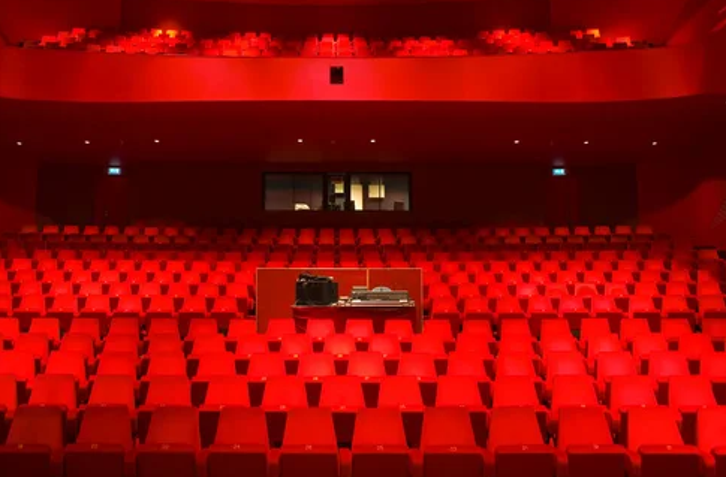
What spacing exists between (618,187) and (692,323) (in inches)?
242

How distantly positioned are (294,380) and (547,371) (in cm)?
165

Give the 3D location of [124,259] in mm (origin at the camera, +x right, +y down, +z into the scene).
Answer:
(-2559, 225, 9112)

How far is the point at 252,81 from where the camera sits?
8.98 metres

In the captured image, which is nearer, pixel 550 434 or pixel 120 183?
pixel 550 434

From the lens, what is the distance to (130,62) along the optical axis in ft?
29.6

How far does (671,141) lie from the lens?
36.6 feet

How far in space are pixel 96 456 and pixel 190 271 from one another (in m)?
4.87

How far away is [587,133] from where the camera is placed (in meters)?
10.6

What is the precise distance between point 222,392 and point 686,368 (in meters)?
2.81

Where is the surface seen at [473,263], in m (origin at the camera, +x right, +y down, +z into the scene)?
(1.14, 0.26, 8.76)

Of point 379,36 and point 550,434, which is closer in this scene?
point 550,434

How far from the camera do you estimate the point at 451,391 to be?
468 centimetres

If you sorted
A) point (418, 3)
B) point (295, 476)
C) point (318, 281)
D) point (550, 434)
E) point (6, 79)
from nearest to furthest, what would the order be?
point (295, 476) → point (550, 434) → point (318, 281) → point (6, 79) → point (418, 3)

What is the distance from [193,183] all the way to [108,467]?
31.5 ft

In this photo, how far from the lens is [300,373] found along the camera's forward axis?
17.1ft

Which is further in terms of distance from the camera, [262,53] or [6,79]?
[262,53]

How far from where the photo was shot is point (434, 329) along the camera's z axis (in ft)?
20.6

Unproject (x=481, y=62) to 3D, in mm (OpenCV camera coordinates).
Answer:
(1265, -1891, 9102)

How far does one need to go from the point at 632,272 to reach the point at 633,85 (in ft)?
6.61

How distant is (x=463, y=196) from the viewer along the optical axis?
1309 centimetres

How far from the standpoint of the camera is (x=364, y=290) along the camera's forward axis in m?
6.59

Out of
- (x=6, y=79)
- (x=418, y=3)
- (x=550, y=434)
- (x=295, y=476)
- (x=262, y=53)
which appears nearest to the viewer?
(x=295, y=476)
